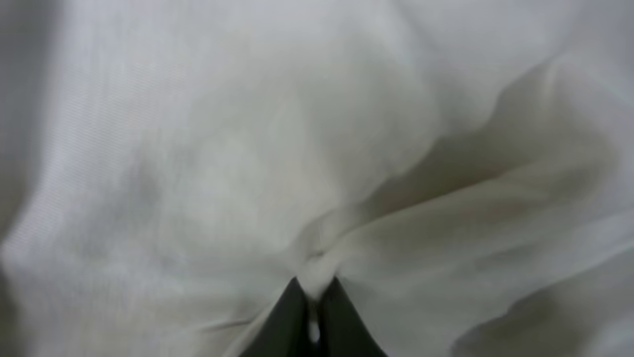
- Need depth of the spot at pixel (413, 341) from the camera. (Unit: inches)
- 4.7 inches
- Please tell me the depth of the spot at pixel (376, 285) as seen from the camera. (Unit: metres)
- 0.112 metres
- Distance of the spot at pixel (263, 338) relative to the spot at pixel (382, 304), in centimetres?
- 6.0 centimetres
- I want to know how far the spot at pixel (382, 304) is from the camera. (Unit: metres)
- 0.112 metres
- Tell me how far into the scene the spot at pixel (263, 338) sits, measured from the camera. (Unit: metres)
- 0.064 metres
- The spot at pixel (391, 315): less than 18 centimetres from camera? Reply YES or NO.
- YES
